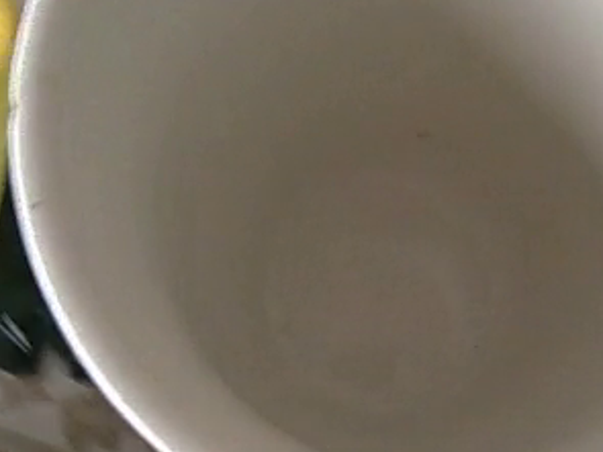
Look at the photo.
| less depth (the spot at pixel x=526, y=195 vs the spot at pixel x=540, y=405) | the spot at pixel x=540, y=405 |
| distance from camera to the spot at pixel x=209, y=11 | 9 cm |
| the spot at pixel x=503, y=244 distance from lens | 13 cm |
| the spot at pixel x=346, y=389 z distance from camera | 12 cm |
